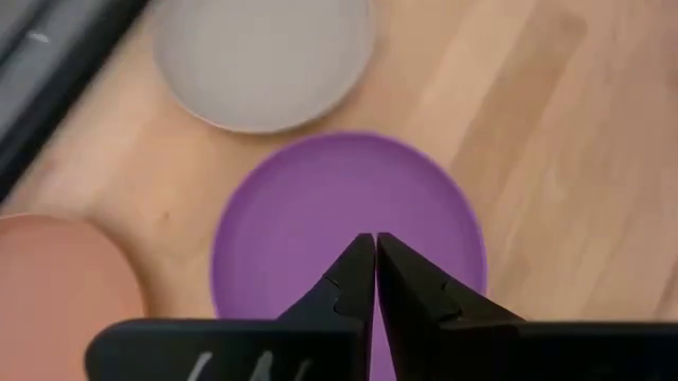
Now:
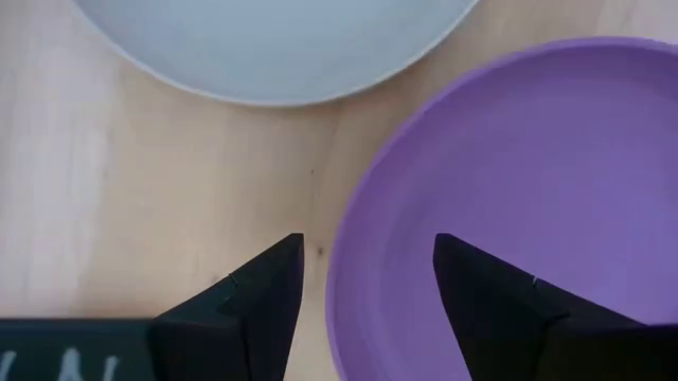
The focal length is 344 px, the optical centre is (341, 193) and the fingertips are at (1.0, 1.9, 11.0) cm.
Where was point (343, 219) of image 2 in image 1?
[229, 202]
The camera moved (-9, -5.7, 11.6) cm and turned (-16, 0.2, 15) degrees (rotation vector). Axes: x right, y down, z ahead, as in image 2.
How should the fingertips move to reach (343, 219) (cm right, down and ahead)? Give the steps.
In image 1: (229, 202)
Lens distortion: small
Corrected for the turn = (229, 202) rotated by (16, -0.2, -15) degrees = (219, 135)
Shift in x = 219 − 343 = -124 px
Pixels from centre = 219 − 341 = -122 px
Depth = (focal length × move right − pixels from centre × move ahead) / shift = (344 × (-9) − (-122) × 11.6) / (-124) = (-3096 − (-1415.2)) / (-124) = -1680.8 / (-124) = 13.6 cm
Right of the camera = (x − centre x) × depth / focal length = (343 − 341) × 13.6 / 344 = 0.1 cm
Down from the camera = (y − centre y) × depth / focal length = (219 − 193) × 13.6 / 344 = 1.0 cm
Offset = (right, down, depth) − fingertips = (0.1, 1.0, 13.6) − (1.0, 1.9, 11.0) = (-0.9, -0.9, 2.6) cm
Between the fingers? no
